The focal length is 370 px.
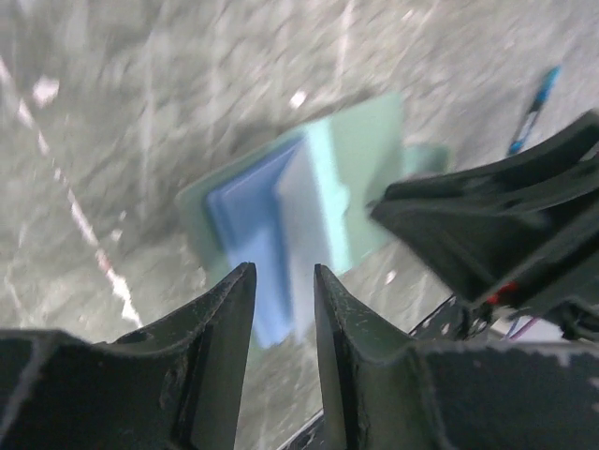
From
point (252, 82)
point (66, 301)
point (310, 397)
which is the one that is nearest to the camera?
point (66, 301)

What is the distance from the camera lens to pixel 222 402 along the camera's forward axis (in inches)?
3.19

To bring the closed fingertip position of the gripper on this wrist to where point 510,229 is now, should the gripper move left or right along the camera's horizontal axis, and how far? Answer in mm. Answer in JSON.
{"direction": "right", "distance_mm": 105}

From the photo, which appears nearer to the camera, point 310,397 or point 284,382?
point 284,382

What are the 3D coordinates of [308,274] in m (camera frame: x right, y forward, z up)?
(0.006, 0.227, -0.029)

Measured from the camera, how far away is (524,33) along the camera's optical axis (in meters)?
0.31

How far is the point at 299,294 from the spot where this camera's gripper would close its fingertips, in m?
0.08

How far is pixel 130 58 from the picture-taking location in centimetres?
14.3

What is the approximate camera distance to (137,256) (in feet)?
0.54

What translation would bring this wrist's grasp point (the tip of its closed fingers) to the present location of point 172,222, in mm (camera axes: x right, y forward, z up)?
(-60, 22, 21)

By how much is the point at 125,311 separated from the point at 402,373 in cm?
16.6

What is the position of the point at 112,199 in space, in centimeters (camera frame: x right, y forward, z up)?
(-7.8, 15.3, 1.2)

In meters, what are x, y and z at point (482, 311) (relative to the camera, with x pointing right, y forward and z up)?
(0.196, 0.388, -0.090)

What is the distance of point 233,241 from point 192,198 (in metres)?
0.03

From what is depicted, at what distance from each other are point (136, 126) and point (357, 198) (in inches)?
5.32

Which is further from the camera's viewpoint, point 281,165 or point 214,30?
point 281,165

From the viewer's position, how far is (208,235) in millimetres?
184

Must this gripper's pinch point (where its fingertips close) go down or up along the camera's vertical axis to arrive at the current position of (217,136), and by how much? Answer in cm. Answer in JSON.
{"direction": "up", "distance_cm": 6.2}

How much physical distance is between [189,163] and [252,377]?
0.457ft

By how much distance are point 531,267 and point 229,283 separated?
157mm

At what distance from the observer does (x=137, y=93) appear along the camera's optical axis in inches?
5.82

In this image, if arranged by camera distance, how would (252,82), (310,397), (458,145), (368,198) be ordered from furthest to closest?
1. (458,145)
2. (310,397)
3. (368,198)
4. (252,82)

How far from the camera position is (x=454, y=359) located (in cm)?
3.3

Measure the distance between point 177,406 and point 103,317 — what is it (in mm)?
128

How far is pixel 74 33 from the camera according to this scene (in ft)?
0.43

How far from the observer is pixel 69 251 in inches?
5.86

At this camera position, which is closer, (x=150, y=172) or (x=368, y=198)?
(x=150, y=172)
